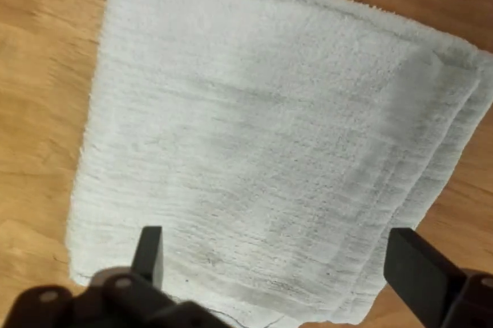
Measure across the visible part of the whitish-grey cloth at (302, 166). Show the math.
Physical size ≈ 21.7 cm
Edges: (90, 104), (430, 204)
Size in pixels = √((430 - 90)² + (204 - 104)²) = 354 px
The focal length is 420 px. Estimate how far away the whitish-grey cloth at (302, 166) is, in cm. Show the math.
Depth = focal length × physical size / size in pixels = 420 × 21.7 / 354 = 25.7 cm
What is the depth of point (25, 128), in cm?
27.0
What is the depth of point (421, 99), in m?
0.228
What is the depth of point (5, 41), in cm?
24.8
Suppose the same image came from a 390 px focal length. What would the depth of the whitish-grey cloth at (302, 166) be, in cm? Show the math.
Depth = focal length × physical size / size in pixels = 390 × 21.7 / 354 = 23.9 cm
